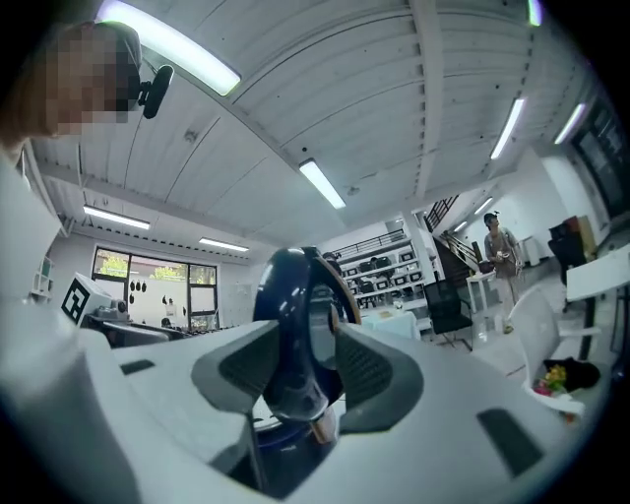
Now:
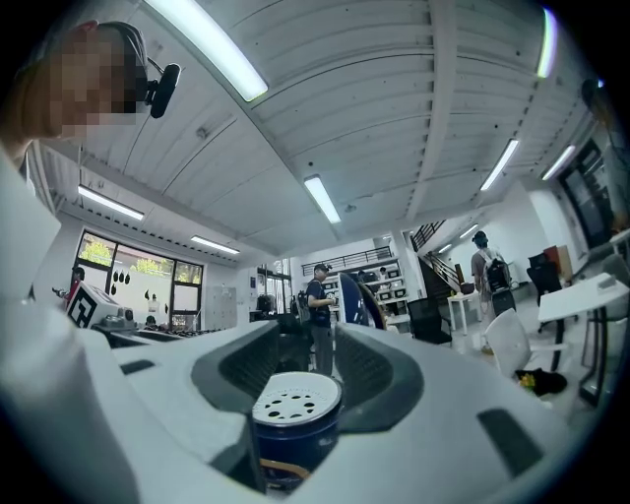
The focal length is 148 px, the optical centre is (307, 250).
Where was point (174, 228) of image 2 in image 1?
[182, 233]
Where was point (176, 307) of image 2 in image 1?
[194, 309]
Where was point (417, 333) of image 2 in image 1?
[435, 318]
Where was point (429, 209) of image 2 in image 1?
[439, 184]
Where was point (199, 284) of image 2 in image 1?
[214, 285]
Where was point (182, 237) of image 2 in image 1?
[191, 241]
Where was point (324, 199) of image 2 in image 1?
[324, 184]
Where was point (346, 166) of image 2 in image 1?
[342, 147]
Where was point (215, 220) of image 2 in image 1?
[219, 220]
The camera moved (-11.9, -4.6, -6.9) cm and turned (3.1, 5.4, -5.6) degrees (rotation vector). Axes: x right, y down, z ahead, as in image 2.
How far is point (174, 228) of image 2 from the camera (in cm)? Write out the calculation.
Same point in image 1: (182, 233)
Lens distortion: too large to triangulate
Depth ~ 261.4 cm
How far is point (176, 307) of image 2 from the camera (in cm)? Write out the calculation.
Same point in image 1: (194, 309)
Lens distortion: too large to triangulate
Depth ~ 314.4 cm
